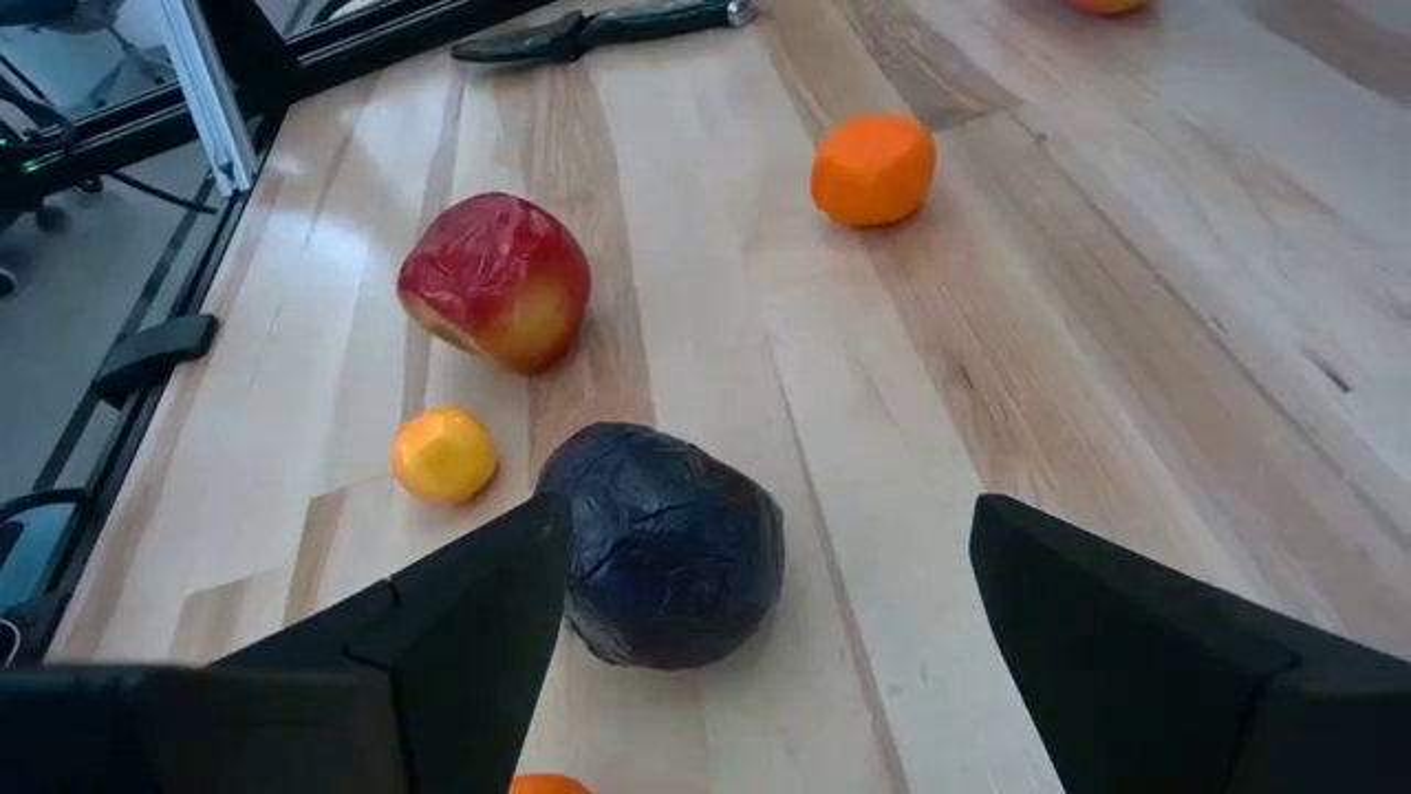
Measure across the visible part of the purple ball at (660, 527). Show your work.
Real span ~ 5.3 cm
Edges: (660, 433), (660, 669)
Span in the image = 669 - 433 = 236 px
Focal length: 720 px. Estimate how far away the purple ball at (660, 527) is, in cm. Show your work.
Distance from the camera = focal length * real span / span in the image = 720 * 5.3 / 236 = 16.2 cm
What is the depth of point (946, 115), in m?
0.296
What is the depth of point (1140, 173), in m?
0.247
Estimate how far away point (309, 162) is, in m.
0.442
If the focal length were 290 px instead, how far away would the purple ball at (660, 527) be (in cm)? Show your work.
Distance from the camera = focal length * real span / span in the image = 290 * 5.3 / 236 = 6.5 cm
